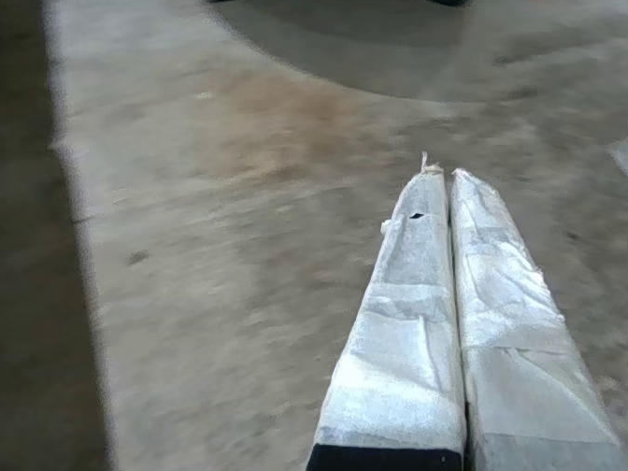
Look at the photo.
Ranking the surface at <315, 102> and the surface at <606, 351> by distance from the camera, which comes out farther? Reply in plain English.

The surface at <315, 102> sits farther back.

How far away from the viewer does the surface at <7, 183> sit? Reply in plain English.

The camera is 98.0cm from the surface at <7, 183>.

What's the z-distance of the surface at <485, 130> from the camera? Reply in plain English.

The surface at <485, 130> sits about 105.5cm away.

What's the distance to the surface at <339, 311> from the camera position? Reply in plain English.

About 85.8cm from the camera.

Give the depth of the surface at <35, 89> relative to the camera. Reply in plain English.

About 109.4cm from the camera.

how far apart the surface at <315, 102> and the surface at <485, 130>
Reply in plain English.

About 30.9cm, straight-line.

